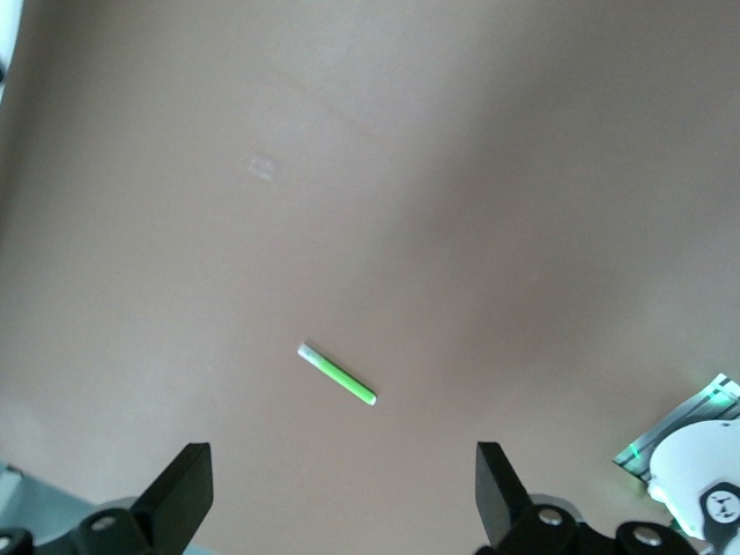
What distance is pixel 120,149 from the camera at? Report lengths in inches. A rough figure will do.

20

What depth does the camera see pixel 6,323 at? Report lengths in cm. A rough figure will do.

62

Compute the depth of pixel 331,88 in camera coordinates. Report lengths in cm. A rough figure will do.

47

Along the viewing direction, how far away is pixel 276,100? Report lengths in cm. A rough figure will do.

48

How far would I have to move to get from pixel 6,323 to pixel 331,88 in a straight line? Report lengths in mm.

560

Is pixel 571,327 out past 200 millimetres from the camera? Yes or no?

yes

